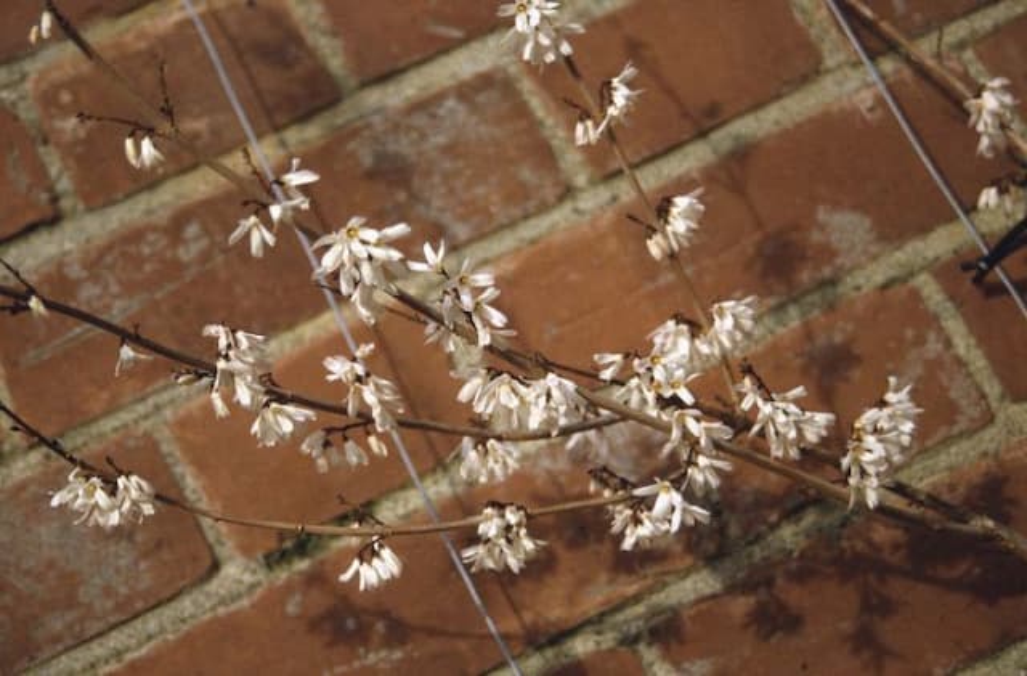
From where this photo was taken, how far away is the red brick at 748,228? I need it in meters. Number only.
0.724
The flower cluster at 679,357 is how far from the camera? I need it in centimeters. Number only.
64.5
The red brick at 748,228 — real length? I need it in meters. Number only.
0.204
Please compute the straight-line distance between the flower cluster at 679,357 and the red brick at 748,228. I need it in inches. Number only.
4.0
